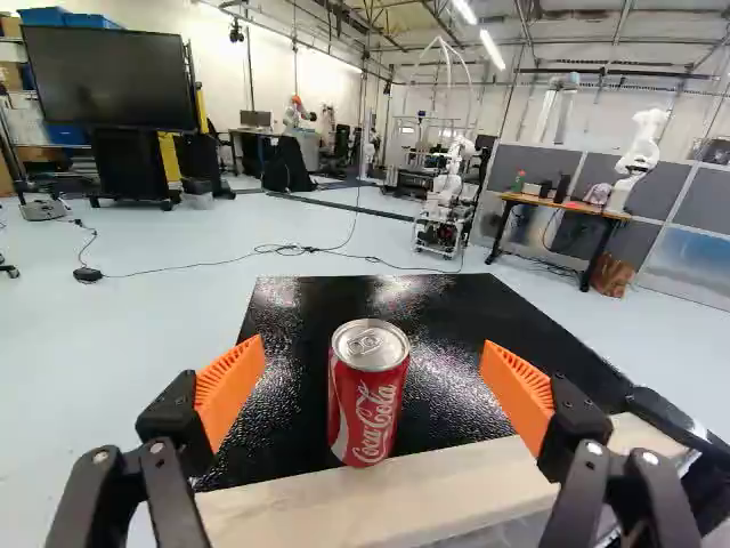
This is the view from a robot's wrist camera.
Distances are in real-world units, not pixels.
Question: Can you measure the spot at x=634, y=105 to the spot at x=387, y=23? Roughly is fine. Reply in plain English.
Answer: Around 5.8 m, point to point.

Question: I want to know how far the spot at x=248, y=96 is from the camera. Roughly is fine. Reply in plain English.
Answer: 6.0 m.

Question: is the spot at x=605, y=275 further away than 6 m from cam
Answer: No.

